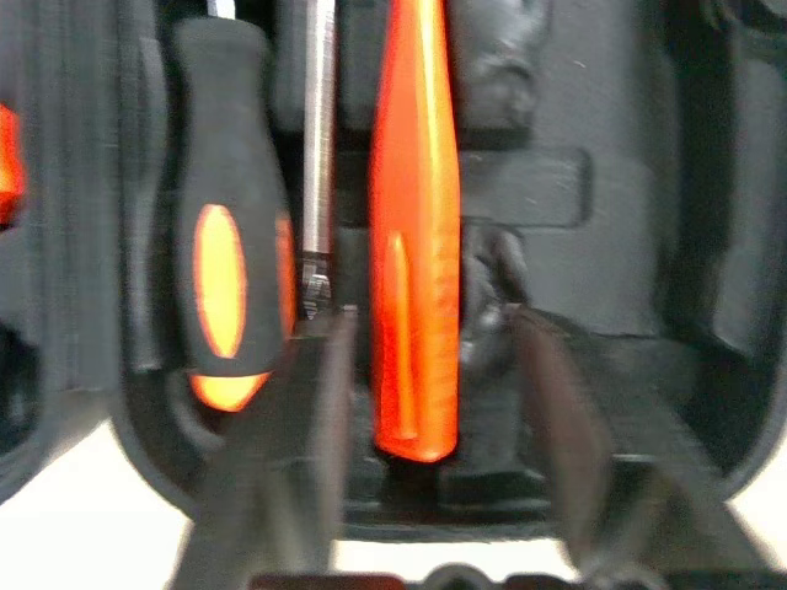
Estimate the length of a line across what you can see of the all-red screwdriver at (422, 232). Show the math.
Real size ≈ 2.0 cm
Edges: (370, 232), (461, 232)
Size in the image = 461 − 370 = 91 px
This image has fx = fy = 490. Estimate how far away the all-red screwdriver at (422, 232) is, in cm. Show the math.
Depth = focal length × real size / size in the image = 490 × 2.0 / 91 = 10.8 cm
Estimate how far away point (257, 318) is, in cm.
10.2
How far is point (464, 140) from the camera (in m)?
0.110
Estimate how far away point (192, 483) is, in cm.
10.6
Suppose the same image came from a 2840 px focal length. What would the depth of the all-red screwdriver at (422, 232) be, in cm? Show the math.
Depth = focal length × real size / size in the image = 2840 × 2.0 / 91 = 62.4 cm
